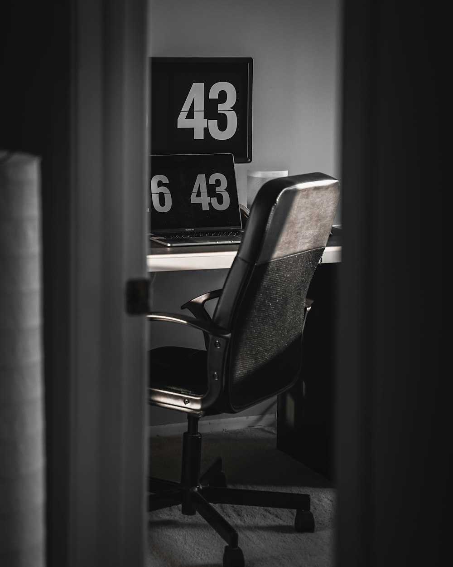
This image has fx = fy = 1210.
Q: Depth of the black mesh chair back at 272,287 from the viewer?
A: 3.0 metres
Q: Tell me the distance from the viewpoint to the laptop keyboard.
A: 3.6 metres
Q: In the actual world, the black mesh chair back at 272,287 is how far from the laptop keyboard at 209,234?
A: 0.7 metres
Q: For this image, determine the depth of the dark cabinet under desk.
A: 3.5 metres
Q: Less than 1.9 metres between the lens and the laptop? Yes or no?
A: No
